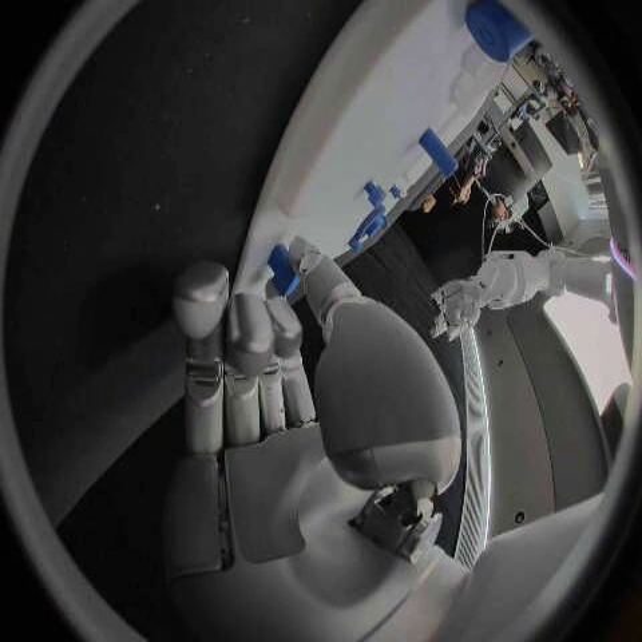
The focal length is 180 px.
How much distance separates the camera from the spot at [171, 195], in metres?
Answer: ~0.047 m
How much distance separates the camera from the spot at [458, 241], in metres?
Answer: ~2.179 m
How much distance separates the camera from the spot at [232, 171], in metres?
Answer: ~0.060 m
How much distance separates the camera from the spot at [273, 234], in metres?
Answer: ~0.108 m
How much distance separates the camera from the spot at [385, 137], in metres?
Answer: ~0.081 m
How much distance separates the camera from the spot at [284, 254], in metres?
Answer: ~0.122 m
